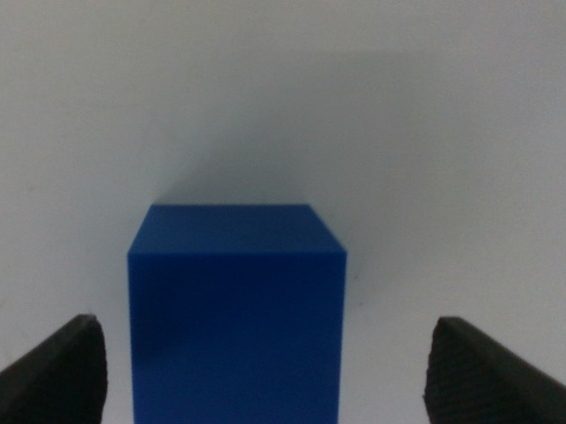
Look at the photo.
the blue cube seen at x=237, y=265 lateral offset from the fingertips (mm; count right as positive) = -7
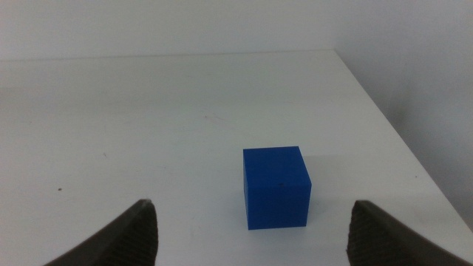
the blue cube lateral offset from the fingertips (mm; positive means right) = 25
